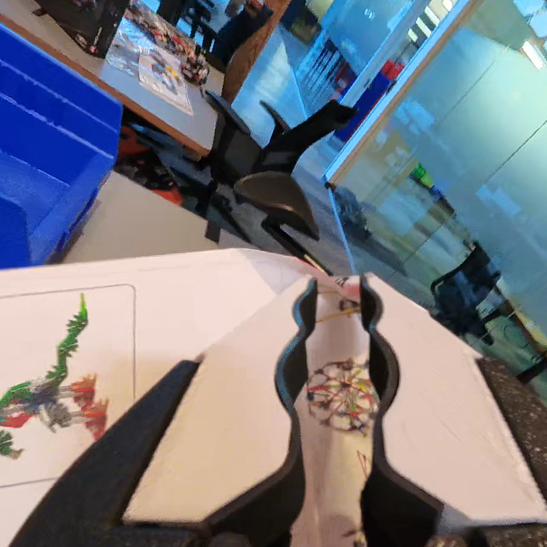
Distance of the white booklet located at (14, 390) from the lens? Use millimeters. 164 millimeters.
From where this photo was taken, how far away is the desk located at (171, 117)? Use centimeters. 159.1 centimeters.
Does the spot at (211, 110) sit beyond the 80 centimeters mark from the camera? Yes.
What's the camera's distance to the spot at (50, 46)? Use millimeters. 1407 millimeters.
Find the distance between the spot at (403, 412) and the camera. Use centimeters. 7.4 centimeters.
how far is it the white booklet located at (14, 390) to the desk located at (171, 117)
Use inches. 61.1 inches.
